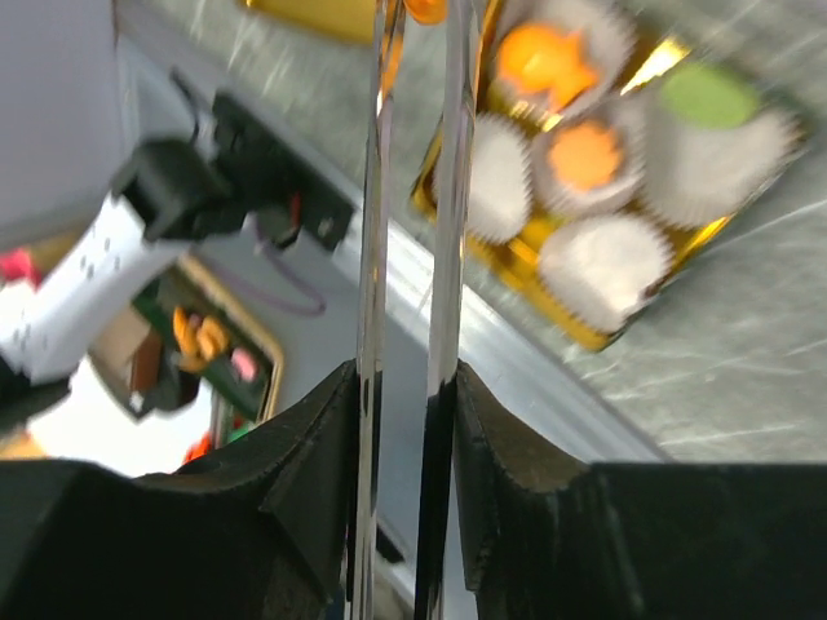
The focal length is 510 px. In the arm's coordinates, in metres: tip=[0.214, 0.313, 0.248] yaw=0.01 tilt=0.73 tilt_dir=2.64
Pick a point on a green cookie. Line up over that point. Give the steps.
Green cookie: at (702, 93)
Spot straight below the gripper: (636, 192)
Error right in the picture ≈ 0.021 m
Error up in the picture ≈ 0.054 m
Picture right, in the arm's axes = (cos(yaw), sin(yaw)) = (cos(0.01), sin(0.01)) = (1.000, 0.010)
Picture up, in the arm's axes = (-sin(yaw), cos(yaw)) = (-0.010, 1.000)
Move = error right * picture right + error up * picture up = 0.021 * (1.000, 0.010) + 0.054 * (-0.010, 1.000) = (0.020, 0.054) m
New position = tip + move = (0.214, 0.313) + (0.020, 0.054) = (0.234, 0.367) m
Length of the move = sqrt(0.020^2 + 0.054^2) = 0.058 m
Lined up to begin with (within 0.02 m)? 0.058 >= 0.02, so no
